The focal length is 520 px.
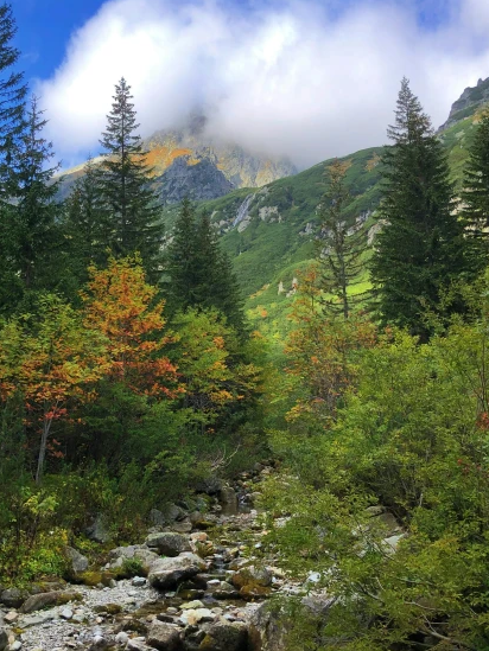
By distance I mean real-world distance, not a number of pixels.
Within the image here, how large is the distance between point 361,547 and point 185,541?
364 inches

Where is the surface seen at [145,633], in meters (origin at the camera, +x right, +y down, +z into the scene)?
(-1.70, 5.24, 9.05)

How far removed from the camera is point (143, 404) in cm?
1746

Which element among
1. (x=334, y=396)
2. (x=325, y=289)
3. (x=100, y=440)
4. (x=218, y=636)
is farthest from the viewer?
(x=325, y=289)

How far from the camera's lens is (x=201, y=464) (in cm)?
1993

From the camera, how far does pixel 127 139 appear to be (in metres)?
33.3

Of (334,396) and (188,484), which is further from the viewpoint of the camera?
(334,396)

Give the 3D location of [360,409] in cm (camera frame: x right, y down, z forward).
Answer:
(252, 183, 1167)

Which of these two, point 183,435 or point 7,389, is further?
point 183,435

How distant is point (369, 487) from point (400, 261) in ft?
67.6

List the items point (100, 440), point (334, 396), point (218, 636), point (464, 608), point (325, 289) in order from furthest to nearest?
point (325, 289)
point (334, 396)
point (100, 440)
point (218, 636)
point (464, 608)

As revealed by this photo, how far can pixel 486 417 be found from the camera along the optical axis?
7.46 m

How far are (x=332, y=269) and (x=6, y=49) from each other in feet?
83.6

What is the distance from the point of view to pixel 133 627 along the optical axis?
30.1 ft

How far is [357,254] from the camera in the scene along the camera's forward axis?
127 ft

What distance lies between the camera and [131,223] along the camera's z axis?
31160mm

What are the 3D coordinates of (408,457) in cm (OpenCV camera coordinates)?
(271, 217, 891)

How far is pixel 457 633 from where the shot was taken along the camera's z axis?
5.80 metres

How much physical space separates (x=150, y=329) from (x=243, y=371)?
1369 centimetres

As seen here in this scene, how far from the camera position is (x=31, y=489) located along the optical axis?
12.6m

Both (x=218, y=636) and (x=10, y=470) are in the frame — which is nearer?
(x=218, y=636)

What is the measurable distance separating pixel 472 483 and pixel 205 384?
20646 millimetres

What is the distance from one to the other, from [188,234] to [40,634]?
2903 cm
